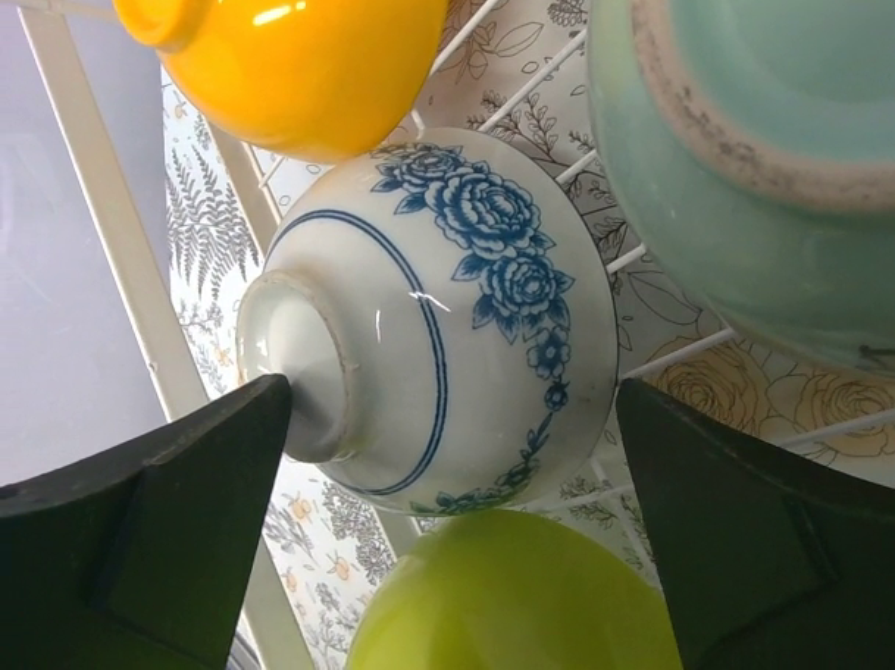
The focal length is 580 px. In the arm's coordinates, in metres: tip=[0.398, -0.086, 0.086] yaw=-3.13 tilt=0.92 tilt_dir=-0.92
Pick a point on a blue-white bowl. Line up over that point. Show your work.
Blue-white bowl: at (443, 319)
Where the gripper would land: (453, 392)
Error right in the picture ~ 0.012 m
Error up in the picture ~ 0.023 m
Picture right, in the arm's axes = (cos(yaw), sin(yaw)) = (cos(-3.13), sin(-3.13)) = (-1.000, -0.012)
Picture up, in the arm's axes = (-sin(yaw), cos(yaw)) = (0.012, -1.000)
Move = error right * picture right + error up * picture up = 0.012 * (-1.000, -0.012) + 0.023 * (0.012, -1.000) = (-0.012, -0.023) m
Target = tip + move = (0.398, -0.086) + (-0.012, -0.023) = (0.386, -0.109) m
Length of the move = sqrt((-0.012)**2 + (-0.023)**2) = 0.026 m
Lined up before moving (within 0.02 m)? 0.026 >= 0.02, so no
